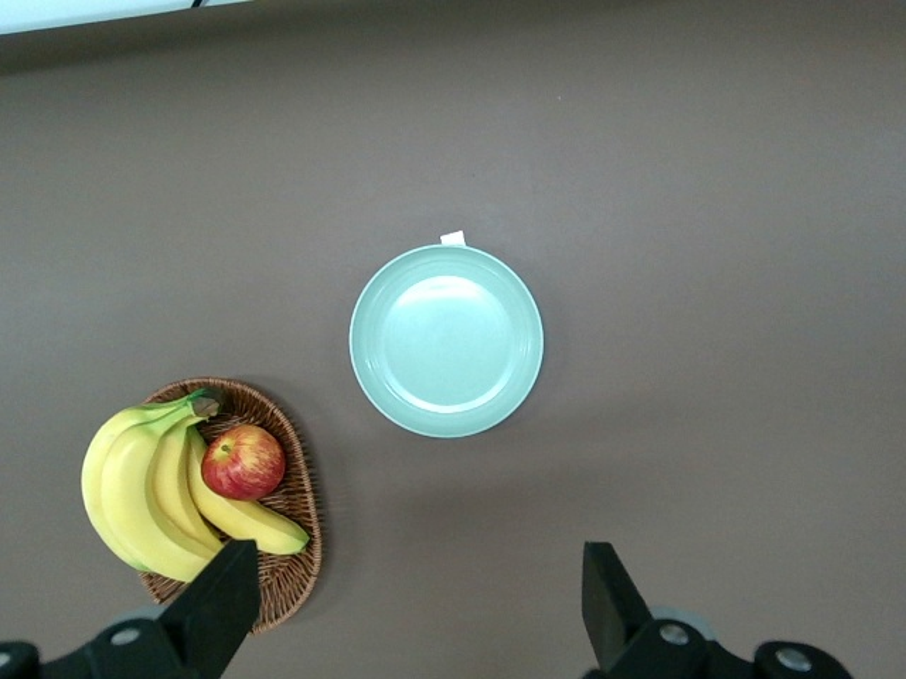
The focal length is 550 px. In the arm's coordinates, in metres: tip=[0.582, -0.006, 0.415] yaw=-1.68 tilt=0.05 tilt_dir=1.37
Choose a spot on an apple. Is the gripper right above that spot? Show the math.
Apple: at (244, 466)
Going straight down, the gripper lands at: (468, 371)
Offset right in the picture ≈ -0.216 m
Offset up in the picture ≈ -0.082 m
Picture right, in the arm's axes = (cos(yaw), sin(yaw)) = (cos(-1.68), sin(-1.68)) = (-0.109, -0.994)
Picture up, in the arm's axes = (-sin(yaw), cos(yaw)) = (0.994, -0.109)
Move = offset right * picture right + offset up * picture up = -0.216 * (-0.109, -0.994) + (-0.082) * (0.994, -0.109) = (-0.058, 0.224) m
New position = tip + move = (0.582, -0.006) + (-0.058, 0.224) = (0.524, 0.218) m
Length of the move = sqrt((-0.058)^2 + 0.224^2) = 0.231 m
Lined up (within 0.02 m)? 0.231 >= 0.02, so no
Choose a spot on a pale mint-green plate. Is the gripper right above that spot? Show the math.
Pale mint-green plate: at (445, 331)
Going straight down, the gripper lands at: (468, 371)
Offset right in the picture ≈ -0.024 m
Offset up in the picture ≈ 0.042 m
Picture right, in the arm's axes = (cos(yaw), sin(yaw)) = (cos(-1.68), sin(-1.68)) = (-0.109, -0.994)
Picture up, in the arm's axes = (-sin(yaw), cos(yaw)) = (0.994, -0.109)
Move = offset right * picture right + offset up * picture up = -0.024 * (-0.109, -0.994) + 0.042 * (0.994, -0.109) = (0.044, 0.019) m
New position = tip + move = (0.582, -0.006) + (0.044, 0.019) = (0.626, 0.013) m
Length of the move = sqrt(0.044^2 + 0.019^2) = 0.048 m
Lined up (within 0.02 m)? 0.048 >= 0.02, so no
